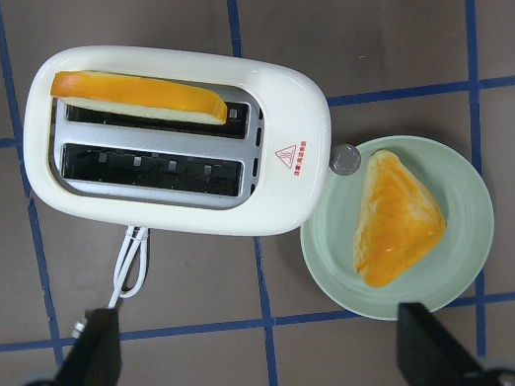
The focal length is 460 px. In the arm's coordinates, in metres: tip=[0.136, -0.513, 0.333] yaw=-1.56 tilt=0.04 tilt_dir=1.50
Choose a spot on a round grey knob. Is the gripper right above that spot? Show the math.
Round grey knob: pixel (344, 159)
Going straight down, the gripper lands at: (247, 209)
Error right in the image ≈ 0.074 m
Error up in the image ≈ 0.033 m
Image right, in the arm's axes = (cos(yaw), sin(yaw)) = (cos(-1.56), sin(-1.56)) = (0.011, -1.000)
Image up, in the arm's axes = (-sin(yaw), cos(yaw)) = (1.000, 0.011)
Move = error right * image right + error up * image up = 0.074 * (0.011, -1.000) + 0.033 * (1.000, 0.011) = (0.034, -0.074) m
Target = tip + move = (0.136, -0.513) + (0.034, -0.074) = (0.170, -0.587) m
Length of the move = sqrt(0.034^2 + (-0.074)^2) = 0.081 m
Lined up (within 0.02 m)? 0.081 >= 0.02, so no
